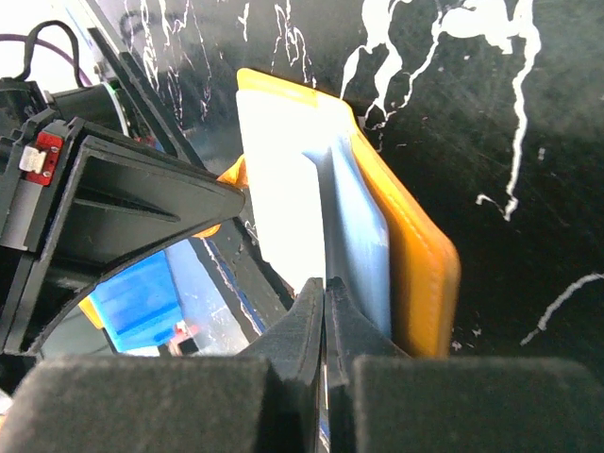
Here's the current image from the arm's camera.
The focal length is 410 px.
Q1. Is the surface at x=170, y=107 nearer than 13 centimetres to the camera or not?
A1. No

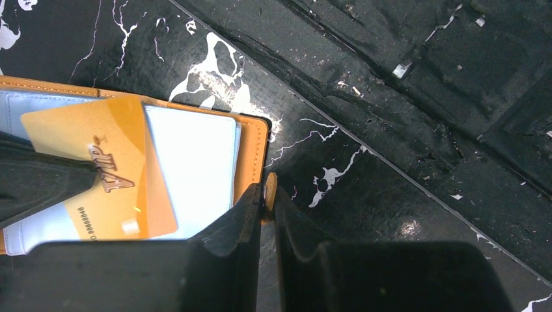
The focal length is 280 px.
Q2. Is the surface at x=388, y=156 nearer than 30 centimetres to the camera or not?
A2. Yes

